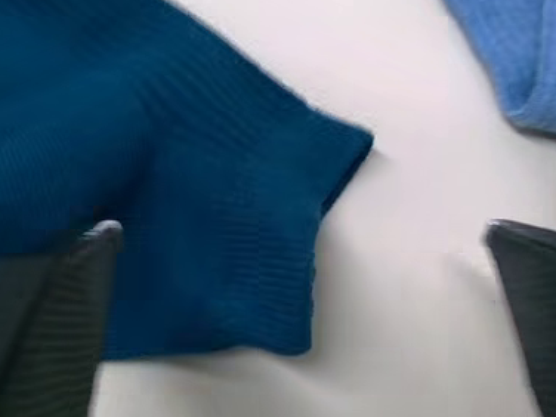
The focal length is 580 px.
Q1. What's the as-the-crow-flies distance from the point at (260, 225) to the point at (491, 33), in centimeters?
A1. 9.1 cm

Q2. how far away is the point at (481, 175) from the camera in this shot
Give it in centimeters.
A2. 14.7 cm

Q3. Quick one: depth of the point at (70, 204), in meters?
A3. 0.121 m

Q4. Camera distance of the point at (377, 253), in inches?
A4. 5.4 in

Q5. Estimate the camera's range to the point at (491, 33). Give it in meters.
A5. 0.164 m

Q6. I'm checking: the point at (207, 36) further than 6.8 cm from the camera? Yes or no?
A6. Yes

